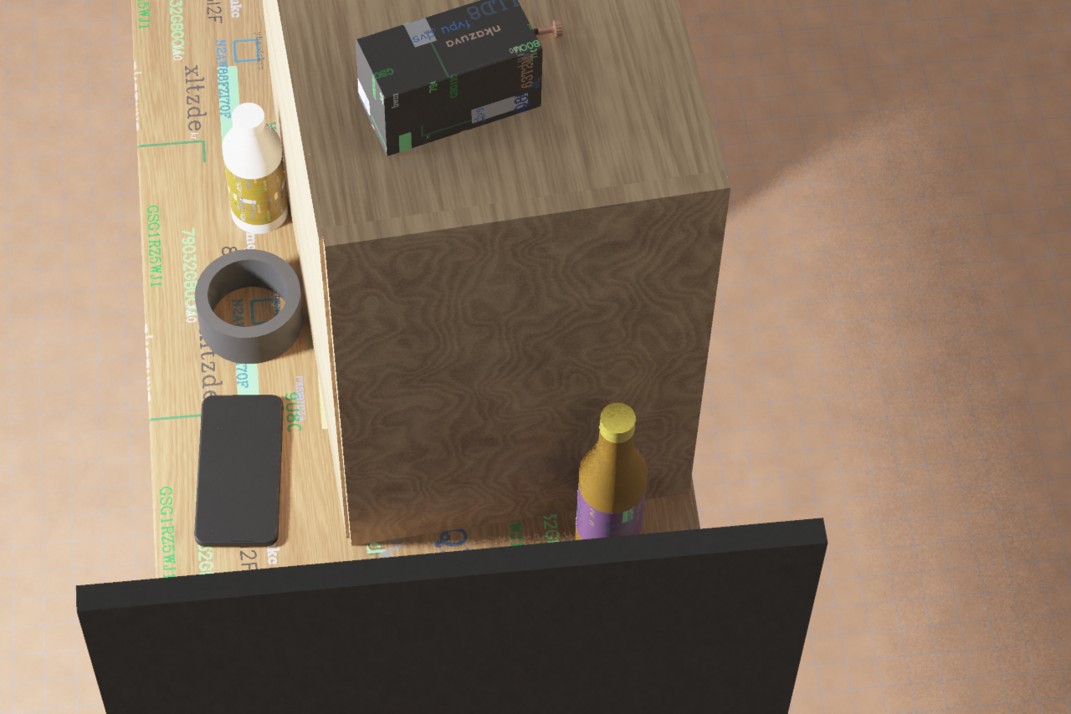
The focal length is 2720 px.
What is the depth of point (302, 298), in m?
2.642
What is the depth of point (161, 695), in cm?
199.6
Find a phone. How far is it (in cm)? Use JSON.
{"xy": [239, 471], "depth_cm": 253.2}
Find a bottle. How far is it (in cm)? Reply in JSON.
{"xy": [612, 479], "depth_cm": 236.0}
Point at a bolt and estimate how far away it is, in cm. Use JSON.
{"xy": [550, 29], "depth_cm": 218.0}
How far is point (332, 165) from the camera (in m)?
2.119
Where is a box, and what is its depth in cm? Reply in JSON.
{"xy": [448, 73], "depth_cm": 207.3}
